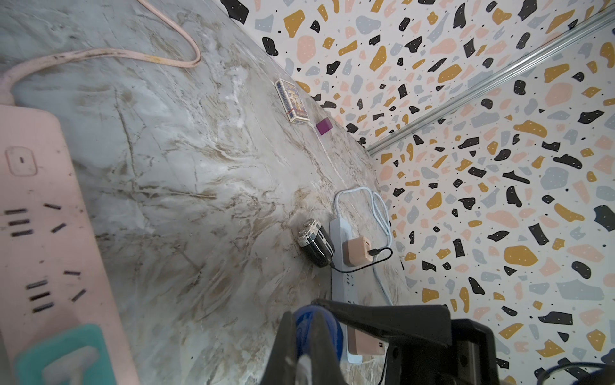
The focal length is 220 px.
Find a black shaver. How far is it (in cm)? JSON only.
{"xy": [315, 241], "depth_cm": 33.6}
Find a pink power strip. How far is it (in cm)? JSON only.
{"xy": [56, 294], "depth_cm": 12.5}
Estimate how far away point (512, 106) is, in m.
0.67
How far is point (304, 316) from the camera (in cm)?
9.4
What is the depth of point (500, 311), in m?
0.59
